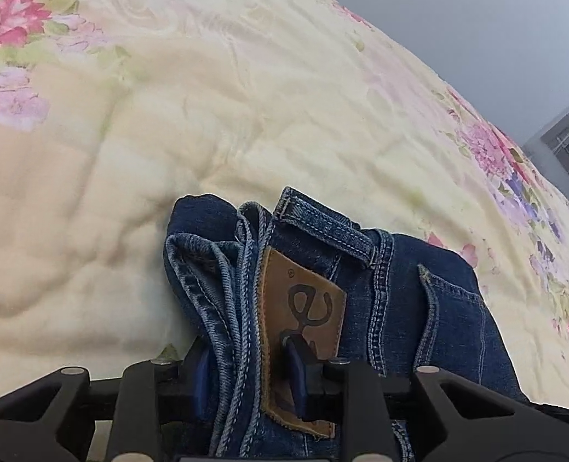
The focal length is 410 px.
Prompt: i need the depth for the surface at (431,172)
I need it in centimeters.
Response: 42.8 cm

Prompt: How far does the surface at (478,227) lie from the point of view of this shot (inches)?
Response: 17.2 in

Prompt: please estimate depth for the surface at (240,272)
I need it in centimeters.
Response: 14.9 cm

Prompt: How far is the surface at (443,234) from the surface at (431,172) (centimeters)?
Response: 9.3 cm

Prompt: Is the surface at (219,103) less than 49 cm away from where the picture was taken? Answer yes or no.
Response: yes

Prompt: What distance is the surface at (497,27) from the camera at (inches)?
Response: 63.2 in

